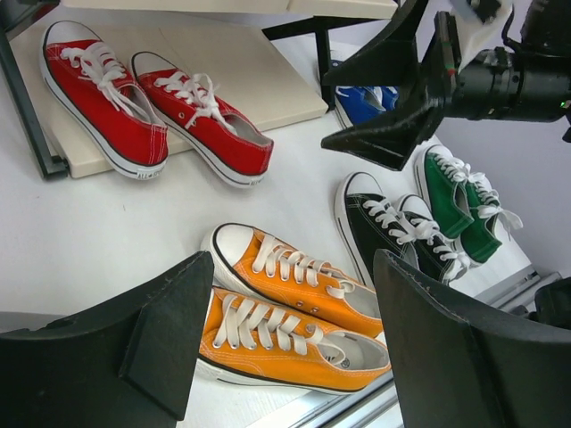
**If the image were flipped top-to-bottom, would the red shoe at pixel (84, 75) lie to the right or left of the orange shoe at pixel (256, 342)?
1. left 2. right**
1.

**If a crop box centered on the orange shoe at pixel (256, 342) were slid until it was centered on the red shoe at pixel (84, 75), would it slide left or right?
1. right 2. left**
2.

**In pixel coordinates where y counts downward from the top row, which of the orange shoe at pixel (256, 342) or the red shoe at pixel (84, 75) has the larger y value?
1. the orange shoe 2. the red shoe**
1.

